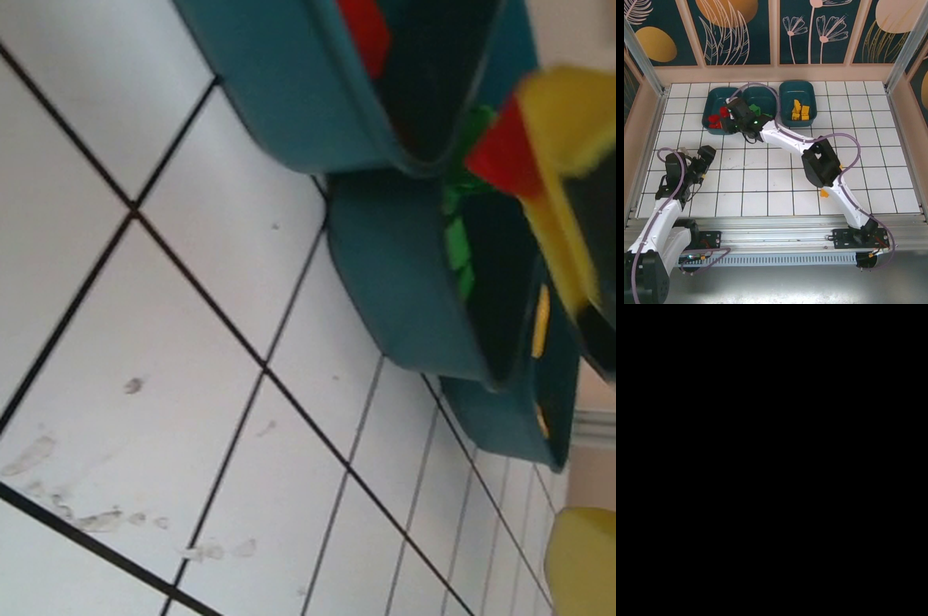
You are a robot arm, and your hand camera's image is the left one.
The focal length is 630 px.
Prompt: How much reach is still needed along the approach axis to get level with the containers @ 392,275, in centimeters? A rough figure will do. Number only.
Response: 21

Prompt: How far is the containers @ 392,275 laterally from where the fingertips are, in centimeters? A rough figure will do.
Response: 8 to the right

